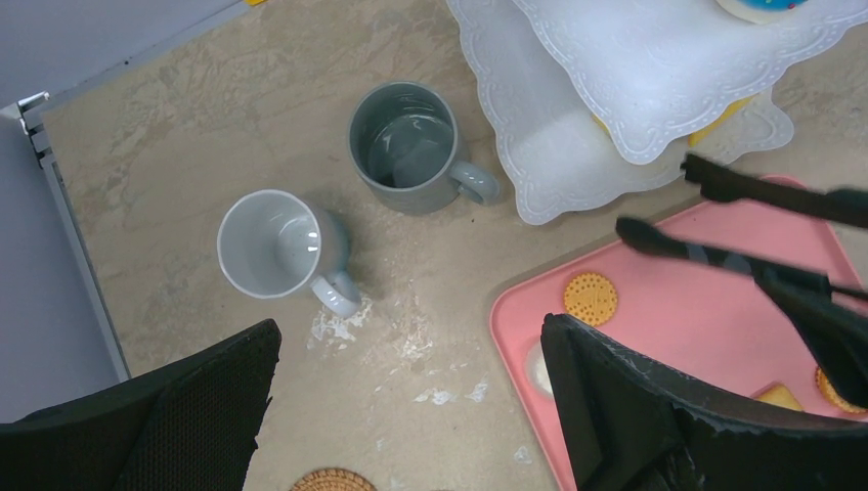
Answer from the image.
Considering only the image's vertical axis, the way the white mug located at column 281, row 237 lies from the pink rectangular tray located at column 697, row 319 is up.
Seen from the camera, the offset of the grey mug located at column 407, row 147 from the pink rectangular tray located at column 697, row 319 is 26.2 cm left, 16.0 cm up and 3.1 cm forward.
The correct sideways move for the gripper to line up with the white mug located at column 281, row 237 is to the left.
